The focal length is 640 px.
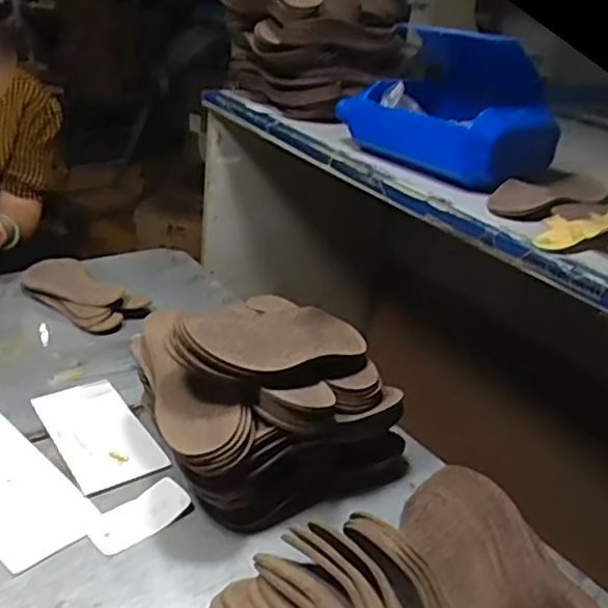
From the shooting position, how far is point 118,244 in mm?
2466

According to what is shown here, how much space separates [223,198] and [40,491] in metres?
0.76

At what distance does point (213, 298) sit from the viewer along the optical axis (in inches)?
44.58

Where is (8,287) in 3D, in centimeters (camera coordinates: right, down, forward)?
(-49.6, -2.7, 108.1)

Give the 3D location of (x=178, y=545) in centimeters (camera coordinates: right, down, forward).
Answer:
(-12.7, 24.5, 65.3)

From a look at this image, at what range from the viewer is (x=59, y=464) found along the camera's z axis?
72.8cm

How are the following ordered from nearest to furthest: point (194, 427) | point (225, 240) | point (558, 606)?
1. point (558, 606)
2. point (194, 427)
3. point (225, 240)

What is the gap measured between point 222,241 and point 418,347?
0.59 metres

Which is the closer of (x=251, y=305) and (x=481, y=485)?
(x=481, y=485)

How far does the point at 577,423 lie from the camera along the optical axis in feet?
4.57

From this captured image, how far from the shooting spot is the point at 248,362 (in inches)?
26.08

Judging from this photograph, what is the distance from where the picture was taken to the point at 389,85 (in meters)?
0.88

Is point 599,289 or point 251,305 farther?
point 251,305

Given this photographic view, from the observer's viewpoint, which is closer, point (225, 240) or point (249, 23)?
point (249, 23)

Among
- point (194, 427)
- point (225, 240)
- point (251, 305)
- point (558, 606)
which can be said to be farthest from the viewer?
point (225, 240)

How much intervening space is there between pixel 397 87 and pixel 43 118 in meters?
0.71

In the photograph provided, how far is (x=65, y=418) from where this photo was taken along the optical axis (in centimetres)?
79.8

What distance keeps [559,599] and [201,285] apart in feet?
2.56

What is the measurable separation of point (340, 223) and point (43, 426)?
94.1 cm

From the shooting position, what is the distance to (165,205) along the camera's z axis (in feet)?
6.65

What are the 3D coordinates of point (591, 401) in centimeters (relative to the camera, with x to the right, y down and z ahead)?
(58.0, 19.5, 129.4)

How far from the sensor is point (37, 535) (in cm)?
64.2

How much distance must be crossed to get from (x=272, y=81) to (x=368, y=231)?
0.56 metres
